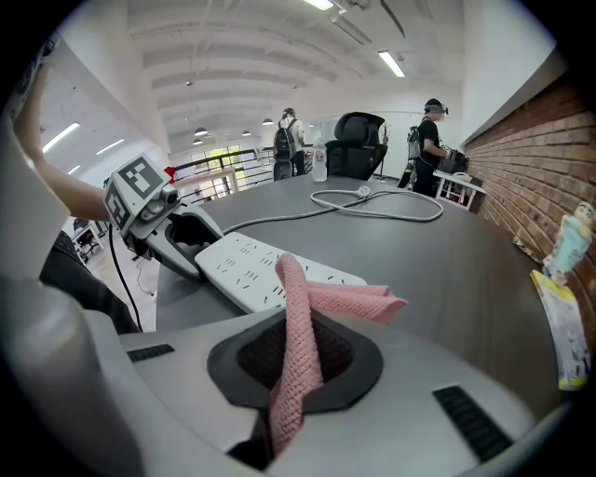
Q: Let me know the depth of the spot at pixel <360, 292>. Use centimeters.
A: 11.5 cm
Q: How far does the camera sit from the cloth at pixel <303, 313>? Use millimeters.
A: 69 mm
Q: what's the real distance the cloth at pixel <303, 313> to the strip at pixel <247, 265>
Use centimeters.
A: 12.1 cm
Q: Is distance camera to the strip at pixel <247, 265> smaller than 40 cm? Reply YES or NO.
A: YES
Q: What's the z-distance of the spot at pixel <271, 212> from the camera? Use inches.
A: 14.6 in
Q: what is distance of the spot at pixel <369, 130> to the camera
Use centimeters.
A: 62.4 cm
